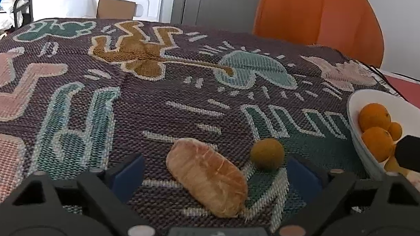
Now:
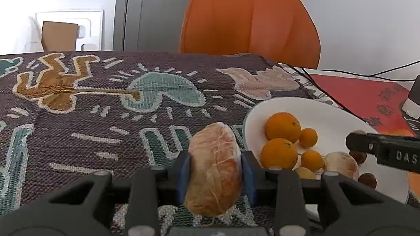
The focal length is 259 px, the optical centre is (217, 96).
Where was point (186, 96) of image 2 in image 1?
[278, 78]
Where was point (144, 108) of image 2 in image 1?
[239, 85]
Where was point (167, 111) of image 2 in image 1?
[263, 90]
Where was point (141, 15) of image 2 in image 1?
[201, 0]
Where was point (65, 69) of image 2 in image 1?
[146, 37]
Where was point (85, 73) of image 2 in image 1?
[169, 44]
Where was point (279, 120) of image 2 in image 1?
[373, 110]
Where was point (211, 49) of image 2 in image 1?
[282, 38]
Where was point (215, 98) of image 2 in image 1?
[306, 83]
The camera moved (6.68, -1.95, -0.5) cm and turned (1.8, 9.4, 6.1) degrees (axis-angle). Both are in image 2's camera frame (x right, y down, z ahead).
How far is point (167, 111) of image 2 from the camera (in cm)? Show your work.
Same point in image 1: (263, 90)
Lens distortion: small
With the camera's turn undone = (263, 90) rotated by (-1.8, -9.4, -6.1) degrees = (220, 96)
Disparity in x = 220 − 167 = 53 px
Pixels from centre = 220 − 217 = 3 px
Depth = (focal length × move right − pixels from centre × move ahead) / disparity = (259 × 6.68 − 3 × (-0.5)) / 53 = (1730.12 − (-1.5)) / 53 = 1731.62 / 53 = 32.7 cm
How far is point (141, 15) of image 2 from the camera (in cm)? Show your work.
Same point in image 1: (201, 0)
Lens distortion: too large to triangulate
Depth ≈ 155.4 cm
